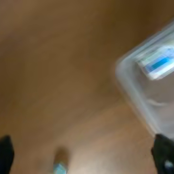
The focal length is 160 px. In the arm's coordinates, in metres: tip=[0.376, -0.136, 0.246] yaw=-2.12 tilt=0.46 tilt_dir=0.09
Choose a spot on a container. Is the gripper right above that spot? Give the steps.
Container: pixel (142, 108)
Going straight down, the gripper lands at: (117, 92)
Error right in the picture ≈ 0.051 m
Error up in the picture ≈ -0.032 m
Picture right, in the arm's axes = (cos(yaw), sin(yaw)) = (cos(-2.12), sin(-2.12)) = (-0.522, -0.853)
Picture up, in the arm's axes = (-sin(yaw), cos(yaw)) = (0.853, -0.522)
Move = error right * picture right + error up * picture up = 0.051 * (-0.522, -0.853) + (-0.032) * (0.853, -0.522) = (-0.054, -0.027) m
Goal = tip + move = (0.376, -0.136) + (-0.054, -0.027) = (0.322, -0.163) m
Distance to move = sqrt((-0.054)^2 + (-0.027)^2) = 0.060 m
Lined up (within 0.02 m)? 0.060 >= 0.02, so no
